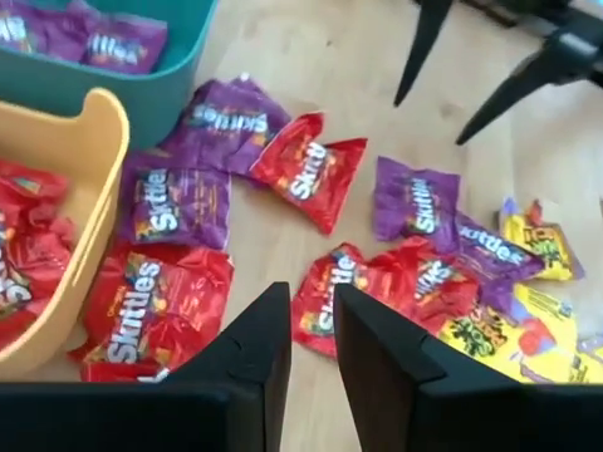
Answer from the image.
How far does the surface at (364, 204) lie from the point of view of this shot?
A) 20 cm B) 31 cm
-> B)
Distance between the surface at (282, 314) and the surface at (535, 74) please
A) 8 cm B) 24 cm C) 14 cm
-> B)
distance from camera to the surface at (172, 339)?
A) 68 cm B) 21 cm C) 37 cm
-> B)
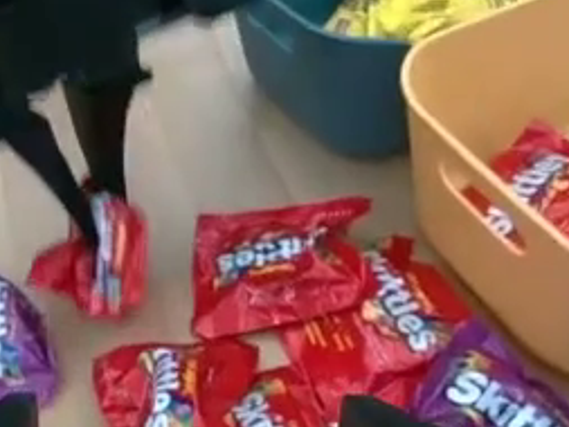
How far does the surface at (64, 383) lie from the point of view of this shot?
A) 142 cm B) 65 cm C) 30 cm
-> C)
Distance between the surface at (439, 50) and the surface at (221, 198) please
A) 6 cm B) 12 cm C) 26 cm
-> B)
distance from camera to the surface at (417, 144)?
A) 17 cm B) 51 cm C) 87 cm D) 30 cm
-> D)
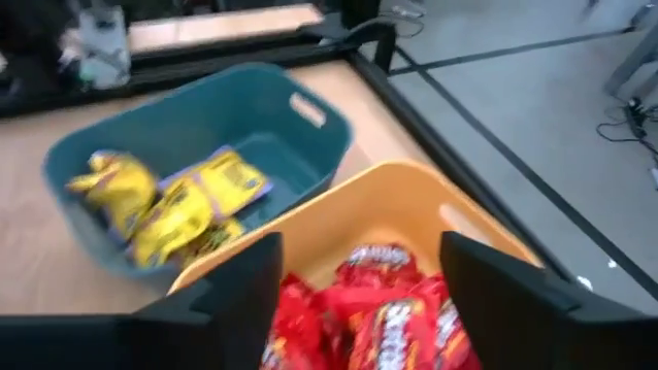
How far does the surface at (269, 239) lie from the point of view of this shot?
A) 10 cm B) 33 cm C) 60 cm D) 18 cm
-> A)
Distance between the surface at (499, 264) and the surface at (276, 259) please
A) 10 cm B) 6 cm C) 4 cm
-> B)
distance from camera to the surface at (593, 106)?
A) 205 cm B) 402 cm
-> A)
